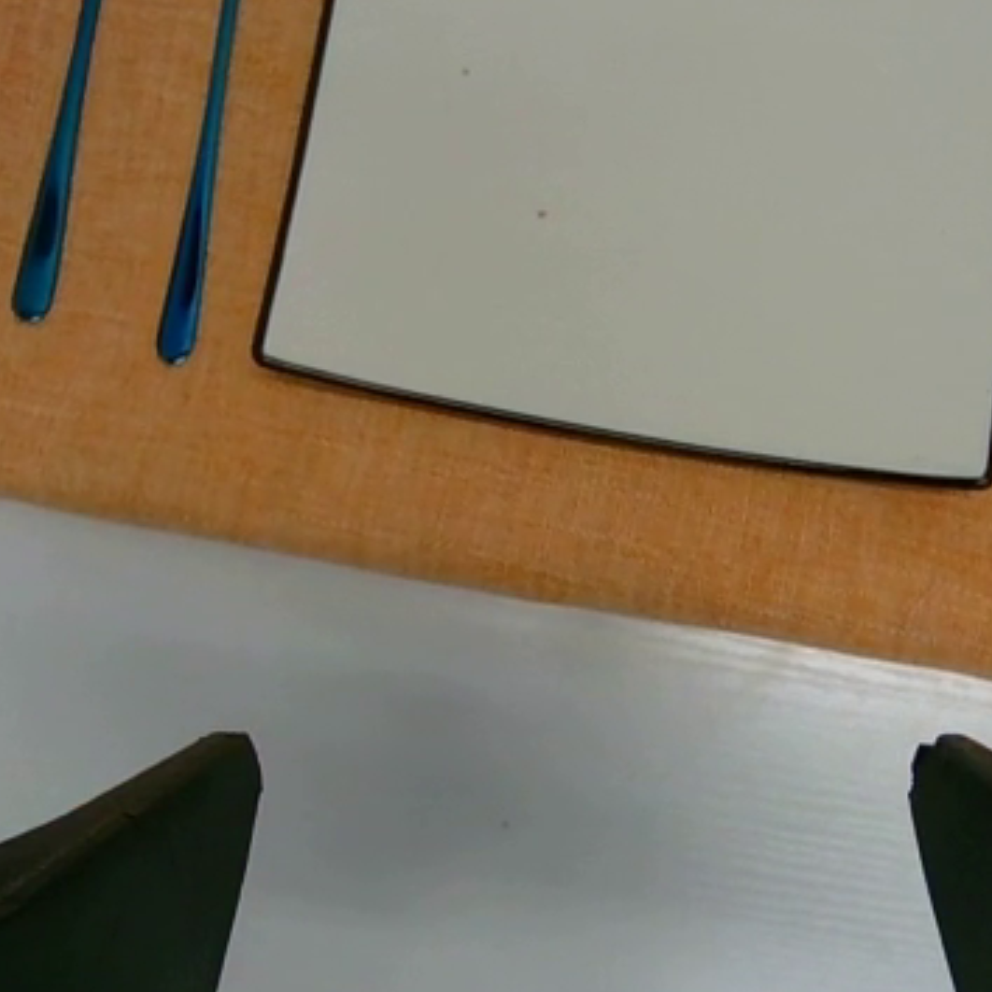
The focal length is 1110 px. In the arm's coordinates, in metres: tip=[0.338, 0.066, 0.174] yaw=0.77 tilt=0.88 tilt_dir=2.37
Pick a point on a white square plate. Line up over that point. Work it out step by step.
White square plate: at (673, 175)
Where the gripper would land: (604, 679)
Gap right in the picture ≈ 0.021 m
Gap up in the picture ≈ 0.150 m
Picture right, in the arm's axes = (cos(yaw), sin(yaw)) = (cos(0.77), sin(0.77)) = (0.718, 0.696)
Picture up, in the arm's axes = (-sin(yaw), cos(yaw)) = (-0.696, 0.718)
Move = gap right × picture right + gap up × picture up = 0.021 × (0.718, 0.696) + 0.150 × (-0.696, 0.718) = (-0.089, 0.122) m
Target = tip + move = (0.338, 0.066) + (-0.089, 0.122) = (0.249, 0.188) m
Distance to move = √((-0.089)² + 0.122²) = 0.151 m
Lined up before moving (within 0.02 m)? 0.151 ≥ 0.02, so no
